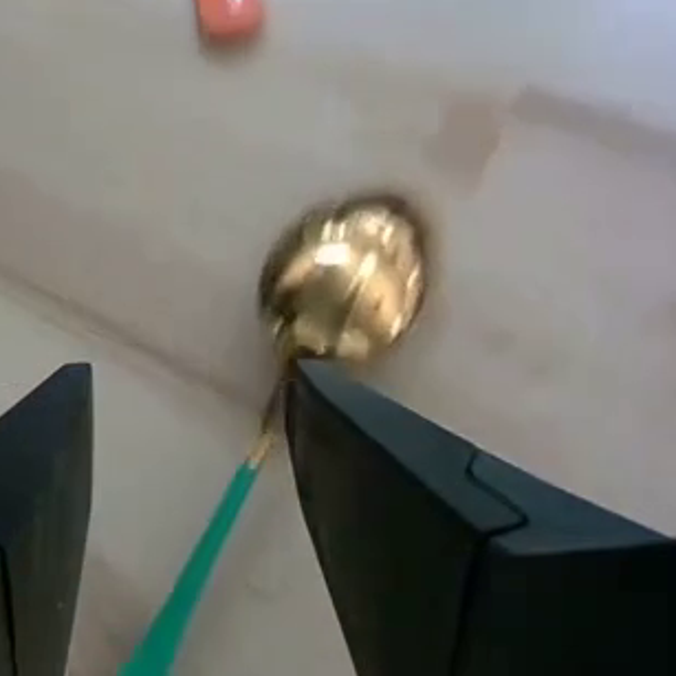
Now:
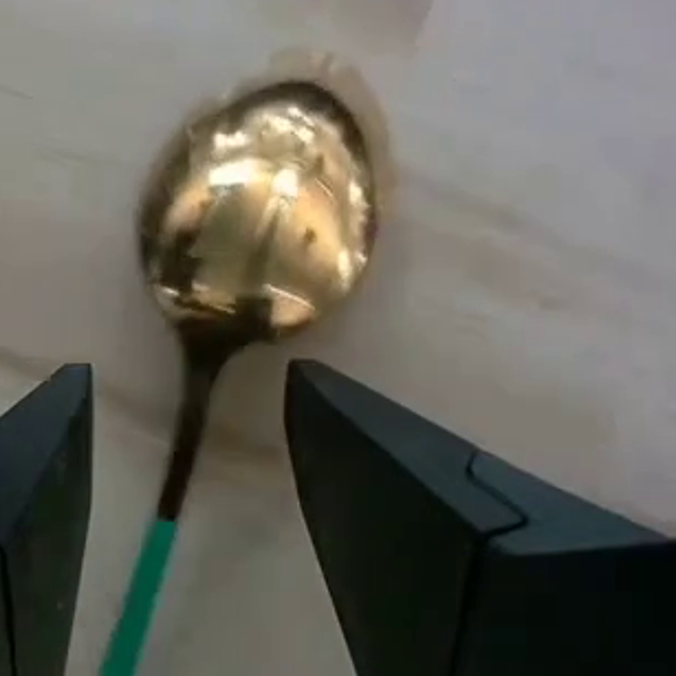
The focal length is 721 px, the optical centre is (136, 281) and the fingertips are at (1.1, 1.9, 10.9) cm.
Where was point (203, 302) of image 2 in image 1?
[299, 334]
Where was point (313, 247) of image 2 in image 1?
[379, 311]
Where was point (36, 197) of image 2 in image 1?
[192, 246]
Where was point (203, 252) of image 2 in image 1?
[304, 303]
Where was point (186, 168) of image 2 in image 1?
[300, 244]
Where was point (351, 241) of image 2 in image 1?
[404, 311]
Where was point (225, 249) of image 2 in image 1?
[320, 303]
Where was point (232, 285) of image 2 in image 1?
[322, 326]
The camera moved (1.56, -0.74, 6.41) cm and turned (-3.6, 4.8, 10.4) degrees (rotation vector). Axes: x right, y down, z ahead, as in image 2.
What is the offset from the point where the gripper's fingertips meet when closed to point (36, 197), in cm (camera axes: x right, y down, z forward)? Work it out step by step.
Match in image 1: (192, 246)
Lens distortion: small
Corrected for the turn = (192, 246) rotated by (3.6, -4.8, -10.4) degrees = (121, 197)
Shift in x = 121 - 36 = 85 px
Pixels from centre = 121 - 136 = -15 px
Depth = (focal length * move right - pixels from centre * move ahead) / shift = (721 * 1.56 - (-15) * 6.41) / 85 = (1124.76 - (-96.15)) / 85 = 1220.91 / 85 = 14.4 cm
Right of the camera = (x - centre x) * depth / focal length = (36 - 136) * 14.4 / 721 = -2.0 cm
Down from the camera = (y - centre y) * depth / focal length = (197 - 281) * 14.4 / 721 = -1.7 cm
From the fingertips = (right, down, depth) - fingertips = (-2.0, -1.7, 14.4) - (1.1, 1.9, 10.9) = (-3.1, -3.6, 3.5) cm
Would closing now pinch that exact spot? no
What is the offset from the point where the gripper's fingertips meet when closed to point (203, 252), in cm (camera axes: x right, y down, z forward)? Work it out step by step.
Match in image 1: (304, 303)
Lens distortion: small
Corrected for the turn = (304, 303) rotated by (3.6, -4.8, -10.4) degrees = (239, 233)
Shift in x = 239 - 203 = 36 px
Pixels from centre = 239 - 136 = 103 px
Depth = (focal length * move right - pixels from centre * move ahead) / shift = (721 * 1.56 - 103 * 6.41) / 36 = (1124.76 - 660.23) / 36 = 464.53 / 36 = 12.9 cm
Right of the camera = (x - centre x) * depth / focal length = (203 - 136) * 12.9 / 721 = 1.2 cm
Down from the camera = (y - centre y) * depth / focal length = (252 - 281) * 12.9 / 721 = -0.5 cm
From the fingertips = (right, down, depth) - fingertips = (1.2, -0.5, 12.9) - (1.1, 1.9, 10.9) = (0.1, -2.4, 2.0) cm
Would closing now pinch that exact spot? no
